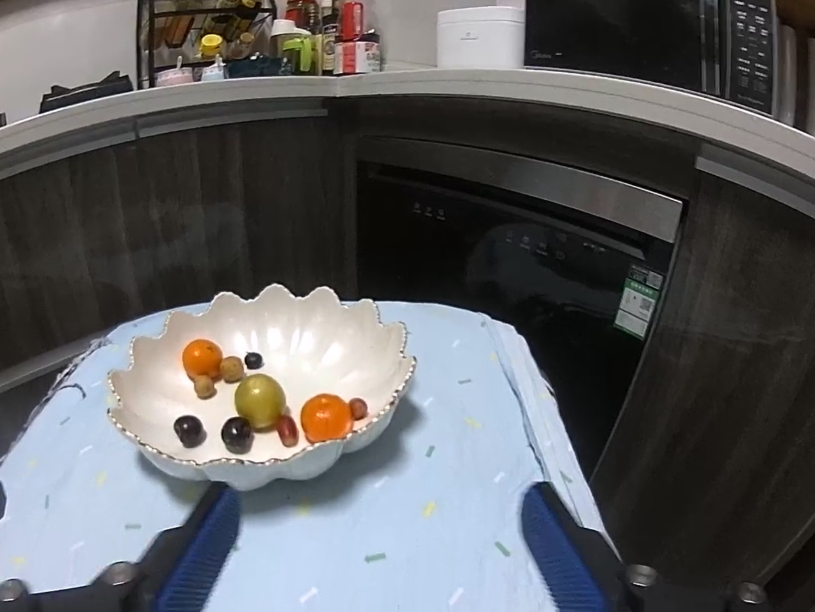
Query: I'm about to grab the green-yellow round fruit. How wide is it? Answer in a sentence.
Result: For the green-yellow round fruit, the width is 46 mm.
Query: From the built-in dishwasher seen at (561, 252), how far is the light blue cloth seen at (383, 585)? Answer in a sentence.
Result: The segment joining the built-in dishwasher seen at (561, 252) and the light blue cloth seen at (383, 585) has a length of 437 mm.
